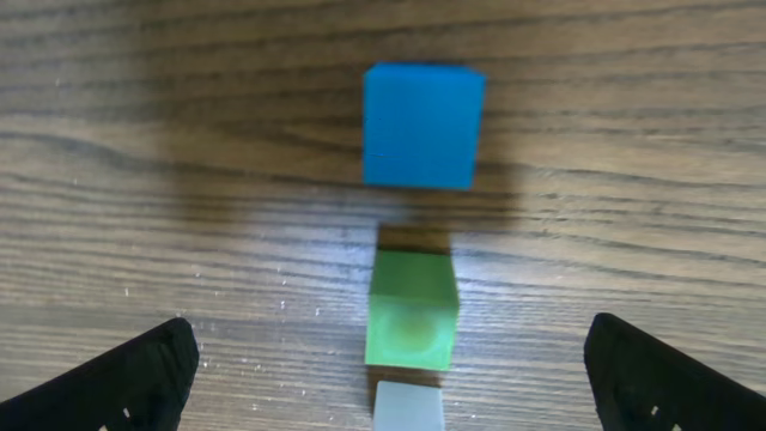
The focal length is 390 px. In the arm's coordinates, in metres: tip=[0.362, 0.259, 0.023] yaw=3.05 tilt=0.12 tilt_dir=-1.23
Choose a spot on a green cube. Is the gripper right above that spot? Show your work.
Green cube: pixel (412, 313)
Where the gripper would land: (385, 310)
Error right in the picture ≈ 0.008 m
Error up in the picture ≈ 0.000 m
Picture right, in the arm's axes = (cos(yaw), sin(yaw)) = (cos(3.05), sin(3.05)) = (-0.996, 0.091)
Picture up, in the arm's axes = (-sin(yaw), cos(yaw)) = (-0.091, -0.996)
Move = error right × picture right + error up × picture up = 0.008 × (-0.996, 0.091) + 0.000 × (-0.091, -0.996) = (-0.008, 0.001) m
Goal = tip + move = (0.362, 0.259) + (-0.008, 0.001) = (0.354, 0.260) m
Length of the move = √((-0.008)² + 0.001²) = 0.008 m
Lined up (within 0.02 m)? 0.008 < 0.02, so yes
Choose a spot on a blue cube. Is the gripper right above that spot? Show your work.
Blue cube: pixel (424, 126)
Where the gripper would land: (385, 310)
Error right in the picture ≈ 0.008 m
Error up in the picture ≈ 0.052 m
Picture right, in the arm's axes = (cos(yaw), sin(yaw)) = (cos(3.05), sin(3.05)) = (-0.996, 0.091)
Picture up, in the arm's axes = (-sin(yaw), cos(yaw)) = (-0.091, -0.996)
Move = error right × picture right + error up × picture up = 0.008 × (-0.996, 0.091) + 0.052 × (-0.091, -0.996) = (-0.013, -0.051) m
Goal = tip + move = (0.362, 0.259) + (-0.013, -0.051) = (0.349, 0.208) m
Length of the move = √((-0.013)² + (-0.051)²) = 0.053 m
Lined up (within 0.02 m)? 0.053 ≥ 0.02, so no
